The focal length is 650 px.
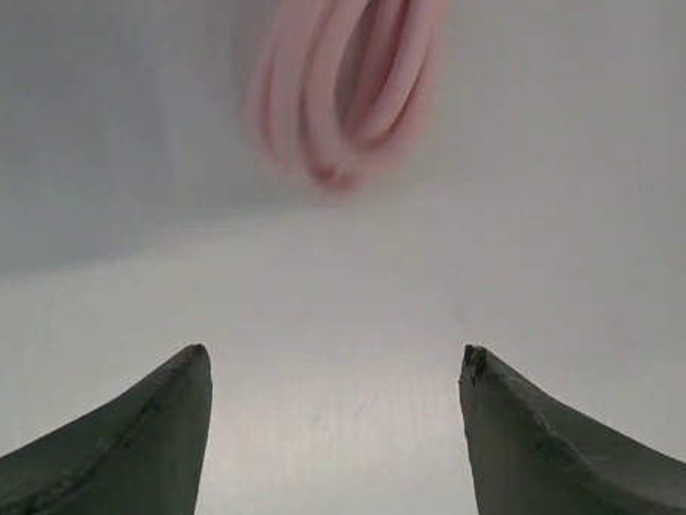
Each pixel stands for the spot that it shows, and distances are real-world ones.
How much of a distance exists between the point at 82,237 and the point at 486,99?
123 mm

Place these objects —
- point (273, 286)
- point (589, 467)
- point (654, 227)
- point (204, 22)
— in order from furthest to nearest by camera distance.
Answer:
point (654, 227) → point (273, 286) → point (204, 22) → point (589, 467)

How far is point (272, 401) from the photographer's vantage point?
0.200m

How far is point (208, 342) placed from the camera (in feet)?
0.621

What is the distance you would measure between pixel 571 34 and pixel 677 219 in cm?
7.9

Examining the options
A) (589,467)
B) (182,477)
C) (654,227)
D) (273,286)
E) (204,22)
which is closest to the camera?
(589,467)

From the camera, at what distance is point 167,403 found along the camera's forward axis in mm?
107

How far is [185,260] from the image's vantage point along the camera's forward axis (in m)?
0.182

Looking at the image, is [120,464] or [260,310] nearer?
[120,464]

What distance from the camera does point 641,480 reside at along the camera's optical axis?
74 mm

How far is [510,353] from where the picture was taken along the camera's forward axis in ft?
0.729

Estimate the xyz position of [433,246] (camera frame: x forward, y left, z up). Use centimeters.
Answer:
(20.4, -2.8, 0.3)

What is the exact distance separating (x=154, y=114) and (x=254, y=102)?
2.6cm

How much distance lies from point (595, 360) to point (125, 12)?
18.9cm

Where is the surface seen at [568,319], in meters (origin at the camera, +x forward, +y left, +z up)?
(0.226, -0.078, -0.022)

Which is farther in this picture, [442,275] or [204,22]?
[442,275]

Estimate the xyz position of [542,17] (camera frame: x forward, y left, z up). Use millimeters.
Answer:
(198, -60, 72)

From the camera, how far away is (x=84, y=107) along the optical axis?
0.166 meters

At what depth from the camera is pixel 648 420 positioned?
0.248 m

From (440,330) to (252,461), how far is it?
7.3cm

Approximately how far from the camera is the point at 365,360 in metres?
0.206

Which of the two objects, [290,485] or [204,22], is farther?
[290,485]

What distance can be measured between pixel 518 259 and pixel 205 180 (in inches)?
4.09
